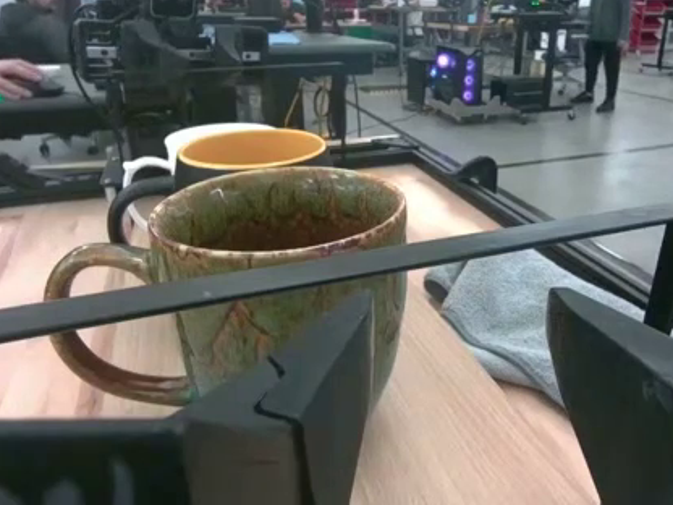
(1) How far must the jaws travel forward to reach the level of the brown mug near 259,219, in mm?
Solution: 139 mm
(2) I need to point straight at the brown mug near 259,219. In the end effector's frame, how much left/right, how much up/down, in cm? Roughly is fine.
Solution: 8 cm to the left, 3 cm down
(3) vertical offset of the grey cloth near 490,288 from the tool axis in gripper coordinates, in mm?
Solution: 150 mm down
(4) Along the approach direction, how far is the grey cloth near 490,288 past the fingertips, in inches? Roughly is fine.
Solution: 11 in
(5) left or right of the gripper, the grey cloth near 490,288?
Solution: right
